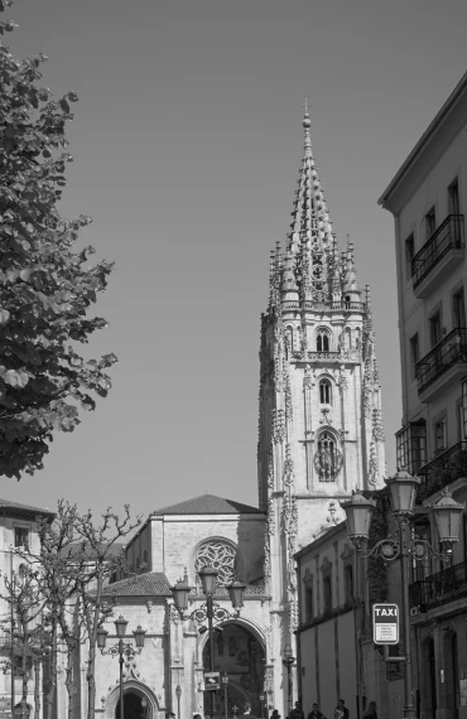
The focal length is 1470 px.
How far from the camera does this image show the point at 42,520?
233 ft

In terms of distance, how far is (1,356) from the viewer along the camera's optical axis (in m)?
12.3

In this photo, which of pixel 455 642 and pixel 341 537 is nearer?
pixel 455 642

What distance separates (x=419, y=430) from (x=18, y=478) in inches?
1261

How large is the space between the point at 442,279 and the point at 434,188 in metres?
3.19

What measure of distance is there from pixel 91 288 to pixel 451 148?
30.2m

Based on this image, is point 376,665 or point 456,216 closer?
point 456,216

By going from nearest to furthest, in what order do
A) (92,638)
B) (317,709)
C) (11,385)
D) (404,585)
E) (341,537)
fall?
(11,385) < (404,585) < (92,638) < (317,709) < (341,537)

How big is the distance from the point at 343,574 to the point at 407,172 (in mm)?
25130

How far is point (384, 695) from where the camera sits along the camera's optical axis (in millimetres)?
52825

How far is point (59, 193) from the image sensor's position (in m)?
13.9

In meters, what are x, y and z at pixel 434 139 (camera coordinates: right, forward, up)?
(5.85, 43.06, 6.39)

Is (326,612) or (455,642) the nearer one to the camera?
(455,642)

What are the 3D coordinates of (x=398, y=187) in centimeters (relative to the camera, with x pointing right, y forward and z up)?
(524, 4713, 548)

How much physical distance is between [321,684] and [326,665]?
164 centimetres

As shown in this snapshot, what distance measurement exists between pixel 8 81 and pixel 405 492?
405 inches

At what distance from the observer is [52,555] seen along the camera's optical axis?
5766 centimetres

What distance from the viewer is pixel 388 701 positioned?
52383 mm

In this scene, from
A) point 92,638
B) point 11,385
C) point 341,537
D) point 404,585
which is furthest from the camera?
point 341,537

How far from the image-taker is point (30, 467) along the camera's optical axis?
13.3 meters

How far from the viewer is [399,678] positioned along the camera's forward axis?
50641 mm

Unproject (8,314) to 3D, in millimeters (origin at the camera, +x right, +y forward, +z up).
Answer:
(-1799, 11775, 357)

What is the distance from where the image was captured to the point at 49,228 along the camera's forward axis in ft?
44.7
